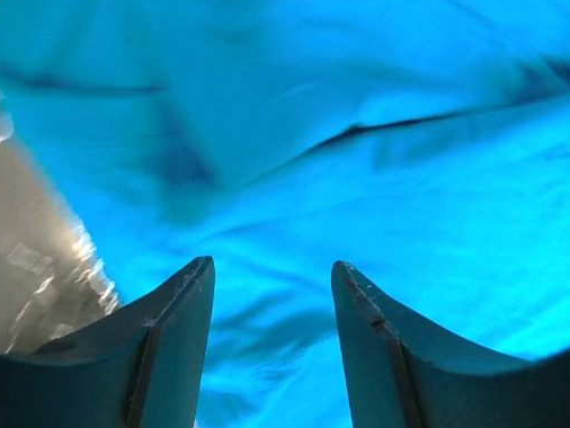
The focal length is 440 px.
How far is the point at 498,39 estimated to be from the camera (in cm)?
16.4

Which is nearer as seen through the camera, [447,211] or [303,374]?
[447,211]

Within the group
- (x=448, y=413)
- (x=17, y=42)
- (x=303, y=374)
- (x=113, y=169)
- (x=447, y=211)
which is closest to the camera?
(x=448, y=413)

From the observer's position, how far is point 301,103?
0.475 ft

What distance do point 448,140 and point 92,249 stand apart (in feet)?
0.462

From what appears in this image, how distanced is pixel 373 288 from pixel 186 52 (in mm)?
96

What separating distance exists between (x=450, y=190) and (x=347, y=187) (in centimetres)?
5.6

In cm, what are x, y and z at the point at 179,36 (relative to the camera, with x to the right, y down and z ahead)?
(-3.4, -5.8, 14.2)

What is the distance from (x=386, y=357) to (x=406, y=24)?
0.401ft

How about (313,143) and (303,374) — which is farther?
(303,374)

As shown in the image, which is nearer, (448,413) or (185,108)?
(448,413)

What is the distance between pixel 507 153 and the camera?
15.8cm

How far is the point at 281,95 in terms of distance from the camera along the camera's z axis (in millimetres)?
146

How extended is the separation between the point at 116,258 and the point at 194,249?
0.031 m

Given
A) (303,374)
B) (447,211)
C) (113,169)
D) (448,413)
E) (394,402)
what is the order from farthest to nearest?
(303,374) → (447,211) → (113,169) → (394,402) → (448,413)

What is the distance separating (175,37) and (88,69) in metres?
0.030

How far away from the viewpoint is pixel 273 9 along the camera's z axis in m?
0.143

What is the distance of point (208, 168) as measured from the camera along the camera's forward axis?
156mm

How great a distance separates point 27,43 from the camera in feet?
0.446

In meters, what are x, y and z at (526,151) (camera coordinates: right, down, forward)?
(0.089, -0.023, 0.161)

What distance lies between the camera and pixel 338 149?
152 mm

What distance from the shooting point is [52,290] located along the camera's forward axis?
0.176 m

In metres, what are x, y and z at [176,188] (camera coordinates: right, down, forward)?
(-0.040, -0.009, 0.163)
